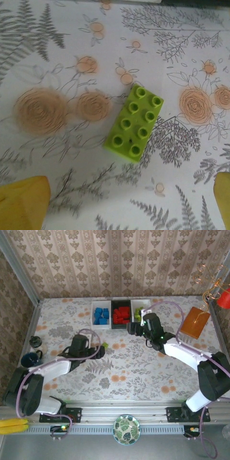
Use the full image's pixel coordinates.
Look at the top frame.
Question: how wide the lime green lego @ column 134, row 123 is (millimeters)? Answer in JSON.
Answer: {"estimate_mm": 31}

